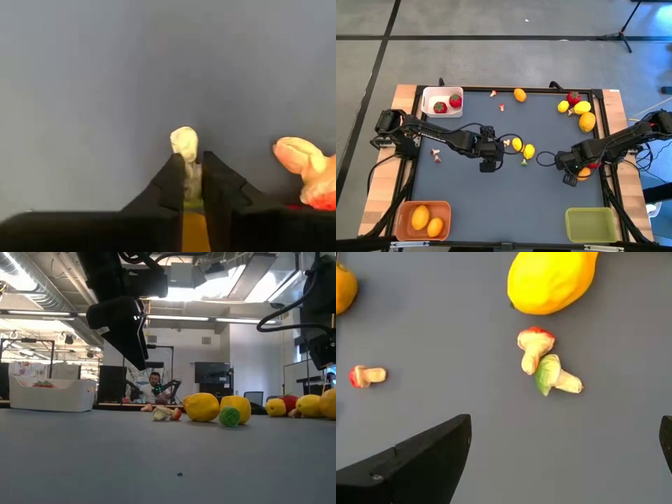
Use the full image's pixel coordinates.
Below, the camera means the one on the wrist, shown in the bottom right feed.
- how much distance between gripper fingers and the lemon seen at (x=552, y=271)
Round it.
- 11 centimeters
